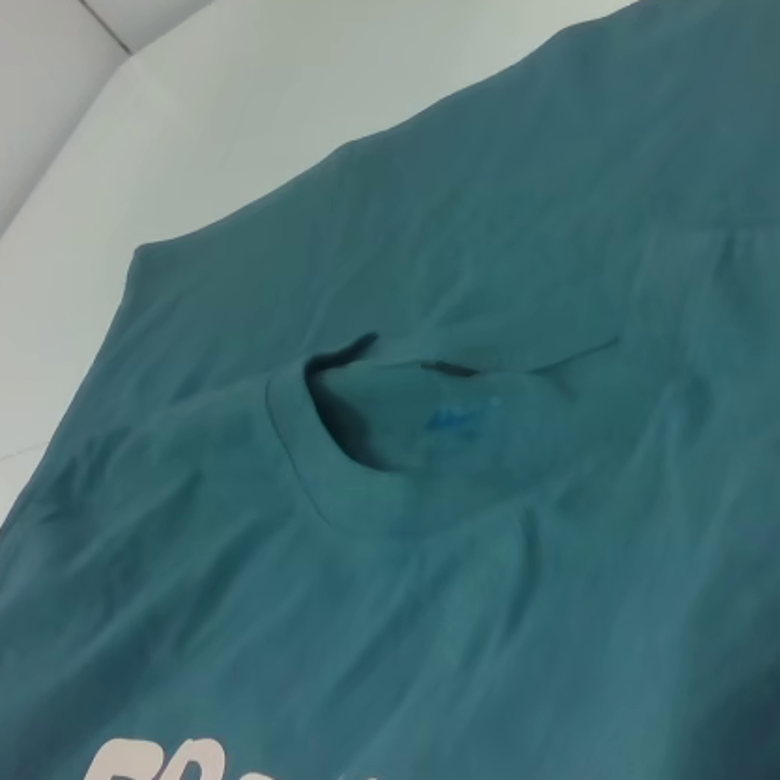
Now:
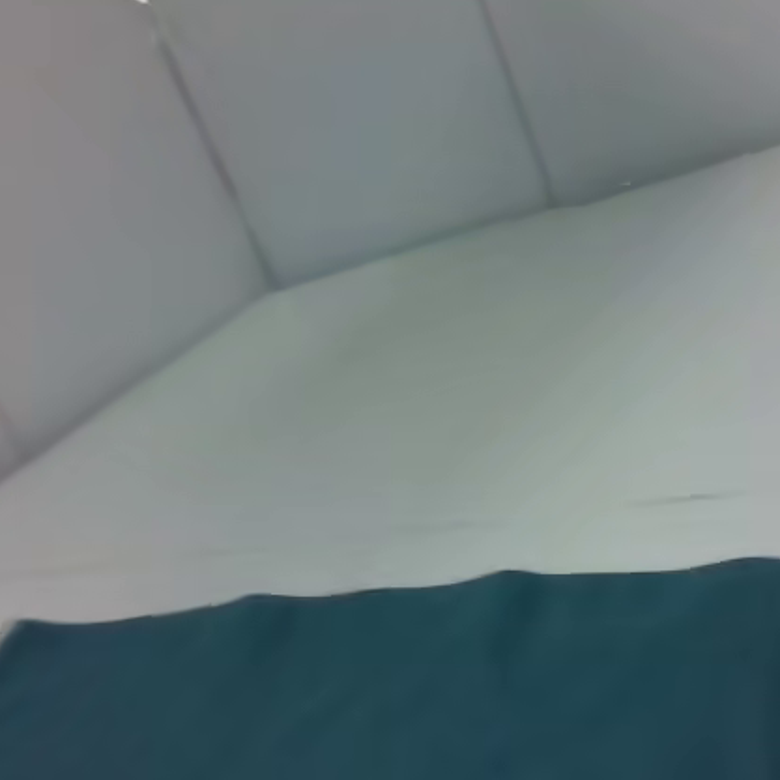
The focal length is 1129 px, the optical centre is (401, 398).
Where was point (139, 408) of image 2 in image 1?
[26, 242]
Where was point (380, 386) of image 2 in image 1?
[266, 161]
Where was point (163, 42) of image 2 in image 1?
out of view
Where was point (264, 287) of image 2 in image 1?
[118, 58]
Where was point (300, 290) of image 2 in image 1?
[157, 52]
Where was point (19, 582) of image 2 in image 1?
out of view
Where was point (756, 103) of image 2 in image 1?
out of view
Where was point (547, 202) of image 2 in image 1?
out of view
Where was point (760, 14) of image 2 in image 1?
out of view
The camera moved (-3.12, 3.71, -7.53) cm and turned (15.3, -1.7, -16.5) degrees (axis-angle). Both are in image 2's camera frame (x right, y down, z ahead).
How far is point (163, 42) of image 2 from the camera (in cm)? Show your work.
Match in image 1: out of view, so can't triangulate
Depth by eye ≈ 125.7 cm
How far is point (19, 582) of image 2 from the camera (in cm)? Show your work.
Match in image 1: out of view, so can't triangulate
Depth by eye ≈ 75.9 cm
